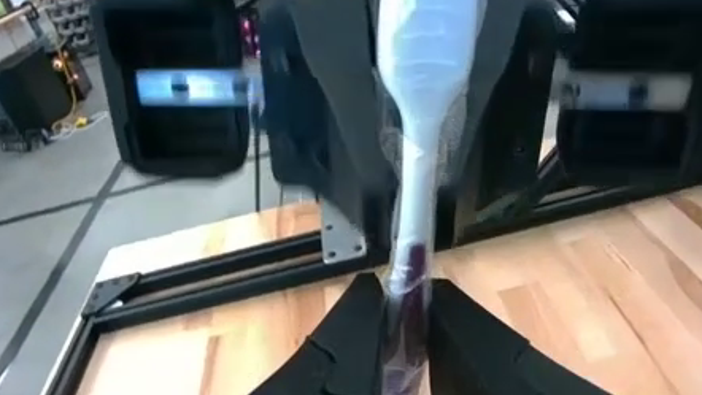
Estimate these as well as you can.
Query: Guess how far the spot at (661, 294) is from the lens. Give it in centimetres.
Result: Estimated at 47.1 centimetres.
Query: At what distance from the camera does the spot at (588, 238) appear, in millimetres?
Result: Estimated at 560 millimetres.
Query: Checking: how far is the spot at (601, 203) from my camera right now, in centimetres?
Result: Roughly 58.5 centimetres.
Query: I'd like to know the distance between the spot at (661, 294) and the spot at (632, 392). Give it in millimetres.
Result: The distance is about 118 millimetres.
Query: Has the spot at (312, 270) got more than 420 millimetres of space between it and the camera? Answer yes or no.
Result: Yes
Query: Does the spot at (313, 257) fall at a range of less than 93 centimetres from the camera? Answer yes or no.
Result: Yes
